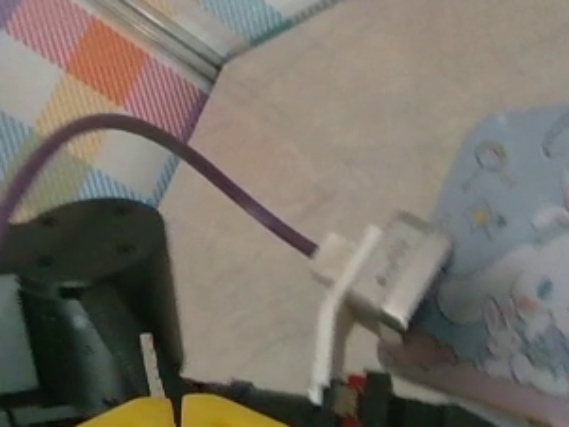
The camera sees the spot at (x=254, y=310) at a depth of 580 millimeters.
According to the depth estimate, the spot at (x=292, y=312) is 540 millimeters from the camera.
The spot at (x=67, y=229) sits 257 millimeters from the camera.
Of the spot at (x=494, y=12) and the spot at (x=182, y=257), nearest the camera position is the spot at (x=494, y=12).
